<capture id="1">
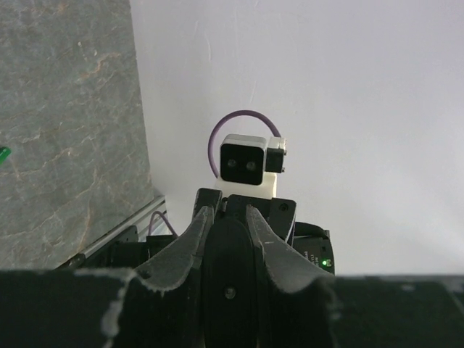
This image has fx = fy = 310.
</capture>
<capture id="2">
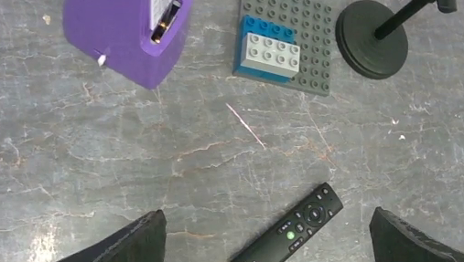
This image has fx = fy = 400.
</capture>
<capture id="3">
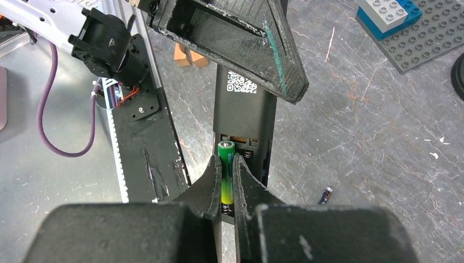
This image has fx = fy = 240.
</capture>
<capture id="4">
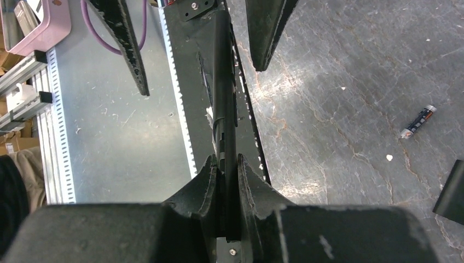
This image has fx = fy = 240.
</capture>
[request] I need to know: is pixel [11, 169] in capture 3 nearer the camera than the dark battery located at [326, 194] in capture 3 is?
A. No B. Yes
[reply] A
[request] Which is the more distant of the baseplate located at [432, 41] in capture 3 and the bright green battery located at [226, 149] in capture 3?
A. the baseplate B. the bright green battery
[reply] A
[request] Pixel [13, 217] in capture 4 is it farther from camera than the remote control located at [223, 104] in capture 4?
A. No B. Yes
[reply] B
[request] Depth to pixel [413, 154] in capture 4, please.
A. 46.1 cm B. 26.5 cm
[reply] B
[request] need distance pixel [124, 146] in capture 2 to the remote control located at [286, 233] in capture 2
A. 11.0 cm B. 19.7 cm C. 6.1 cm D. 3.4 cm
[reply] B
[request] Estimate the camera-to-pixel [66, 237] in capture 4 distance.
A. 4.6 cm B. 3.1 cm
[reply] B
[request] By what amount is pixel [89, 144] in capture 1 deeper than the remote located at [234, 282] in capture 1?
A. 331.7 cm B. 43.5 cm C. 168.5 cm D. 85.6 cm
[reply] B
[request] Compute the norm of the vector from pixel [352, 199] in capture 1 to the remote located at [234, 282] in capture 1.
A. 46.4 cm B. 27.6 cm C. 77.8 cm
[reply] C
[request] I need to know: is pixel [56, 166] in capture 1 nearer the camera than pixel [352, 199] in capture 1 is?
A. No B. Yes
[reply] B
